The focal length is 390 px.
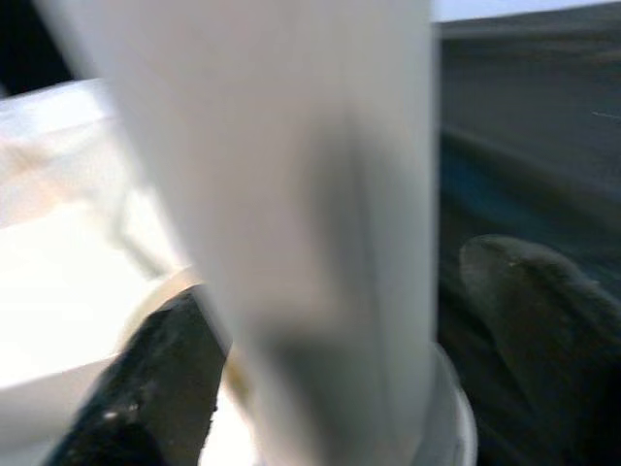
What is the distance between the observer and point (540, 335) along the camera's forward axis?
6.9 cm

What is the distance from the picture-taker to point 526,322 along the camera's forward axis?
0.240ft

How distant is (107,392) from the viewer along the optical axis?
0.061m

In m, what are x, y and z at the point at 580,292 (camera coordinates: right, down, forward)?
(0.046, 0.011, 0.067)

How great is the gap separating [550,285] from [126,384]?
0.074 meters

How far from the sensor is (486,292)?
8.8 centimetres

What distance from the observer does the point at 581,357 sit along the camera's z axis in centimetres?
6.2

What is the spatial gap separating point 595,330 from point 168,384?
7.0cm

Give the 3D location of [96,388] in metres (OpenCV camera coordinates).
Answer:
(-0.035, 0.026, 0.064)

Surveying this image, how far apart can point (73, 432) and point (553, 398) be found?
0.077 metres

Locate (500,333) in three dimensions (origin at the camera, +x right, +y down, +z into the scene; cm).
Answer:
(4.0, 2.2, 8.2)

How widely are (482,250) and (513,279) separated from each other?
0.048 ft

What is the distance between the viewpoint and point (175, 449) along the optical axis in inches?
2.59

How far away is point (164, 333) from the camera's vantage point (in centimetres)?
6.9

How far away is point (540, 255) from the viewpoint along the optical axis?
0.258 ft

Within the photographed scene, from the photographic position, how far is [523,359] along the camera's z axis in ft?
0.244

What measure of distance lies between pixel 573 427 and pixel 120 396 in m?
0.072
